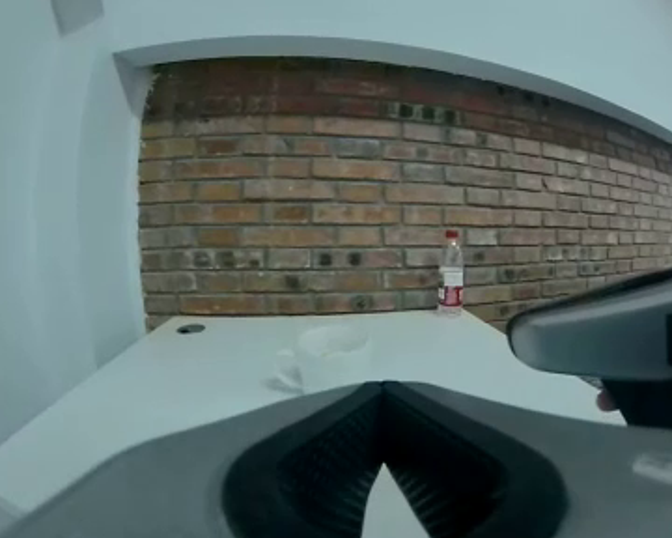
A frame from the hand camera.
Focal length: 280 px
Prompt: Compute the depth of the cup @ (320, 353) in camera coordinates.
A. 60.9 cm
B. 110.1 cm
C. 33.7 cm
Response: C. 33.7 cm

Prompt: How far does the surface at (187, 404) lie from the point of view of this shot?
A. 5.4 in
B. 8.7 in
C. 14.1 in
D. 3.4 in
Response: C. 14.1 in

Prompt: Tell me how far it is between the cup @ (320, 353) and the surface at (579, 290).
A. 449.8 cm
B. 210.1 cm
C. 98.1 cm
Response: C. 98.1 cm

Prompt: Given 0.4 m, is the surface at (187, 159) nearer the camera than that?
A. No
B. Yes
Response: A. No

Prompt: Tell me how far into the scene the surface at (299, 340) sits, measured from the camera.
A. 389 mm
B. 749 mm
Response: A. 389 mm

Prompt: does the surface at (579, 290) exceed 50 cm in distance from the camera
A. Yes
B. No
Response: A. Yes

